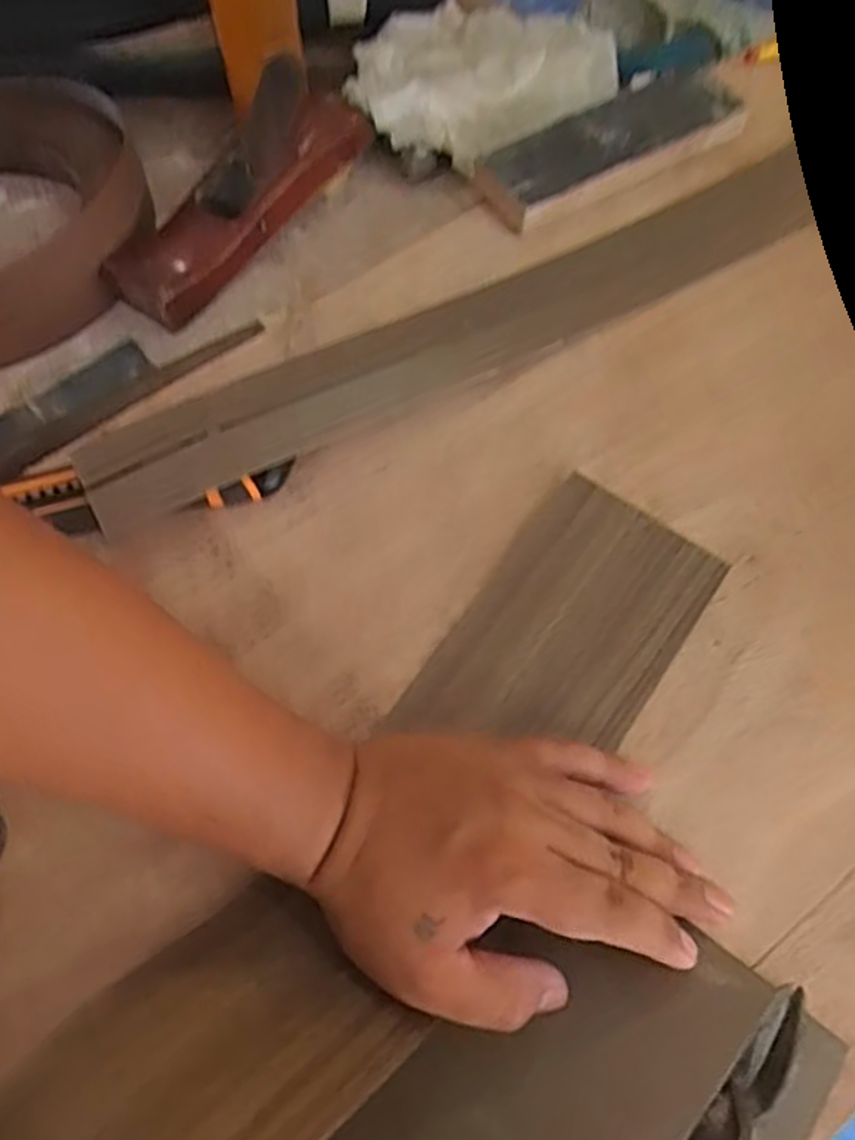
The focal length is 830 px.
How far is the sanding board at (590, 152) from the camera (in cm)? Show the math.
Endpoints: (488, 206), (732, 90)
Physical span ≈ 17.2 cm
Span in the image = √((732 - 488)² + (206 - 90)²) = 270 px
Distance from the camera = focal length · physical span / span in the image = 830 · 17.2 / 270 = 52.9 cm
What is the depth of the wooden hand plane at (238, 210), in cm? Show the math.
Endpoints: (328, 92), (142, 315)
Physical span ≈ 17.3 cm
Span in the image = √((328 - 142)² + (315 - 92)²) = 290 px
Distance from the camera = focal length · physical span / span in the image = 830 · 17.3 / 290 = 49.5 cm
